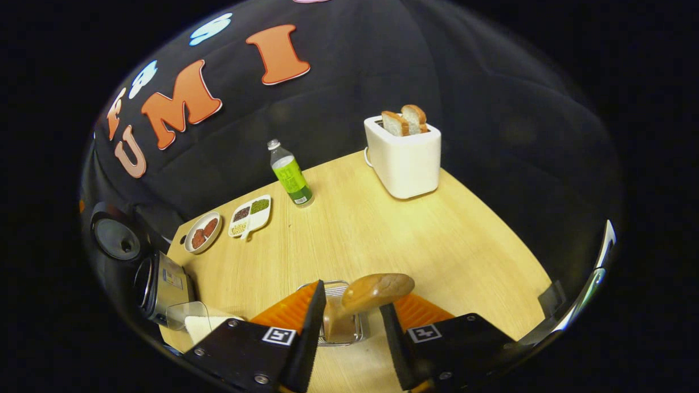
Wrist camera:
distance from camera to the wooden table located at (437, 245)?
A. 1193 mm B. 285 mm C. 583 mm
B

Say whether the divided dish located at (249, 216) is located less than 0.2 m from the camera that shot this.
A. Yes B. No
B

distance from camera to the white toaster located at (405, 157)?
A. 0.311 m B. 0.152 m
A

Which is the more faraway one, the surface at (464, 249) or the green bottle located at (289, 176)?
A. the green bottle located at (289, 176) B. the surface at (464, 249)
A

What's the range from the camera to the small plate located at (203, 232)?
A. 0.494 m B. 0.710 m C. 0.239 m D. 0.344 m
A

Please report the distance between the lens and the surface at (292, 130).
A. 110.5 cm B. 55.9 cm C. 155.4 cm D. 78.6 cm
B

